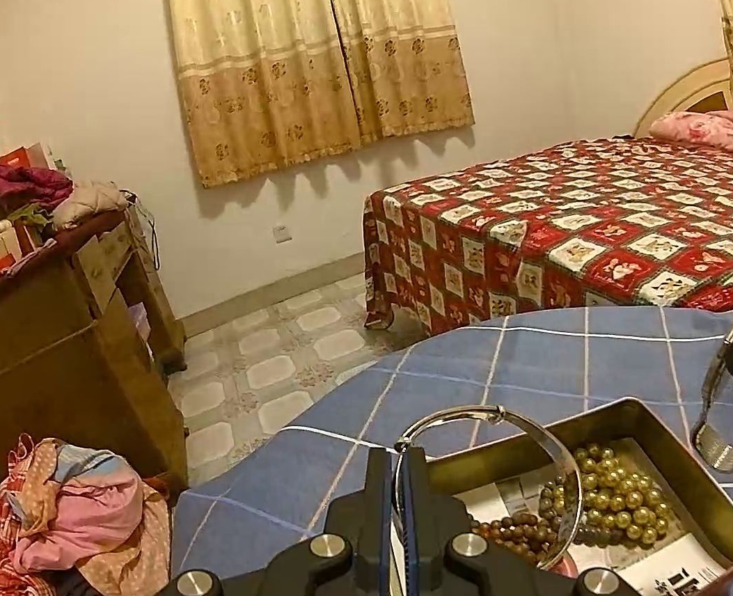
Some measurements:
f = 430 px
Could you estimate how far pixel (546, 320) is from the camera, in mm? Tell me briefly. Relative to the camera, pixel (546, 320) sits at a depth of 441mm.
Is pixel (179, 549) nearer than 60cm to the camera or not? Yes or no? yes
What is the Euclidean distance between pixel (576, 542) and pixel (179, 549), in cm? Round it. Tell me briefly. In the real scene, pixel (576, 542) and pixel (179, 549) are separated by 29cm, point to point.
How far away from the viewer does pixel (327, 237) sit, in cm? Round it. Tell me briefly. The distance from the camera to pixel (327, 237) is 233cm.
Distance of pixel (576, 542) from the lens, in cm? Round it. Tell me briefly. The depth of pixel (576, 542) is 21cm.
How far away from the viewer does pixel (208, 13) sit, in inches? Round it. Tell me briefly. Pixel (208, 13) appears at a camera distance of 65in.
